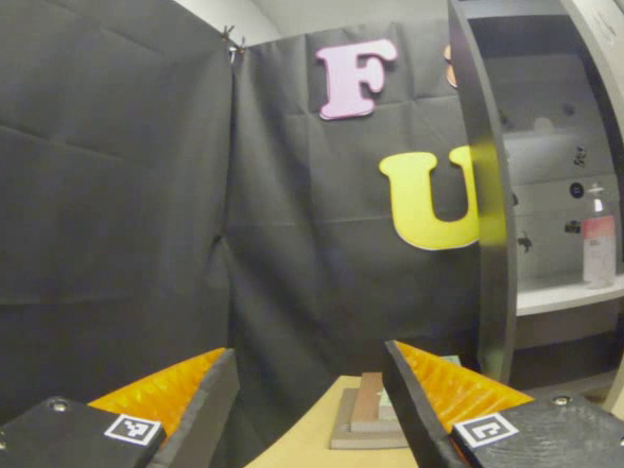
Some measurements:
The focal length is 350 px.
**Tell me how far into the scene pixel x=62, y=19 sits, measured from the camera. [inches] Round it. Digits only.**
19

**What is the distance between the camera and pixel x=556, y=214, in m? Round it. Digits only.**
0.66

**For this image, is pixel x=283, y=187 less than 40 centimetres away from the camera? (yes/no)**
No

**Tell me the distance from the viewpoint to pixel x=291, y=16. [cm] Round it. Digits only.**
225

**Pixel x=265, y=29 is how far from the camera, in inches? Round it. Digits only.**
86

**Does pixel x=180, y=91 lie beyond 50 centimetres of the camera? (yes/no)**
Yes

